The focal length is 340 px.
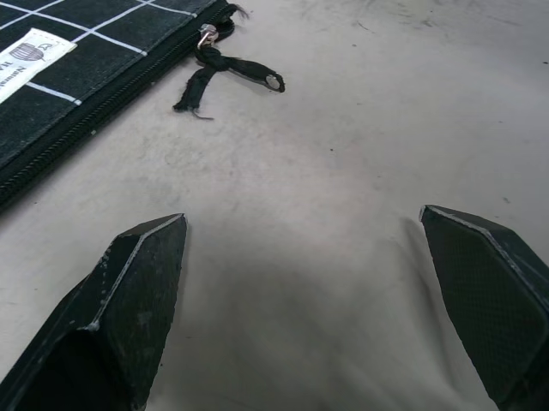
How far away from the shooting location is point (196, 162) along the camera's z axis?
0.126 m

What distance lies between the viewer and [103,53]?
0.141 m

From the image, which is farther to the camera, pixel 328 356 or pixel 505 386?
pixel 328 356

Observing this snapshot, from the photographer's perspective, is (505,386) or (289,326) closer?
(505,386)

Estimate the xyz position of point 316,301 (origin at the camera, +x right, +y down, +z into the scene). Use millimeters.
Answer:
(12, 27, 96)

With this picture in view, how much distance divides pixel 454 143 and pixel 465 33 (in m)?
0.096

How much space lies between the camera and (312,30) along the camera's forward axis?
0.616 ft

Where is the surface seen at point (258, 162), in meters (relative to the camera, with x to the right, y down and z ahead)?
(-0.006, -0.017, 0.126)

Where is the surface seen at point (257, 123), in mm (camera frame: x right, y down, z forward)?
(-7, -35, 139)

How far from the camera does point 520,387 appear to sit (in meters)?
0.062

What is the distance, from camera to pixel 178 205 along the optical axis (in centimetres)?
11.4

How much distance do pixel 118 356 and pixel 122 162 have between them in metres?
0.084

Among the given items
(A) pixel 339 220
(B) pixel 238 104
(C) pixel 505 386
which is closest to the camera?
(C) pixel 505 386

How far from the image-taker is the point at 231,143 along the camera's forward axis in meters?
0.132

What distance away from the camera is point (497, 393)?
2.62 inches

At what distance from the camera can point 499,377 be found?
0.217ft

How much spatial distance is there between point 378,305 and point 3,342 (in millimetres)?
100

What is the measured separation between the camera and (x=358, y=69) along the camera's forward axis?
163 millimetres

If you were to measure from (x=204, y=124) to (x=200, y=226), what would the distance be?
0.050 m

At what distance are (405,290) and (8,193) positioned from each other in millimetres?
129

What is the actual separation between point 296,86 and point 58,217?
0.360 feet

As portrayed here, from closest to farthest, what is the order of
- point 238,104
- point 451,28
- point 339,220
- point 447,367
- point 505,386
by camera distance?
point 505,386
point 447,367
point 339,220
point 238,104
point 451,28

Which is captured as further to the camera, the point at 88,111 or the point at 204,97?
the point at 204,97
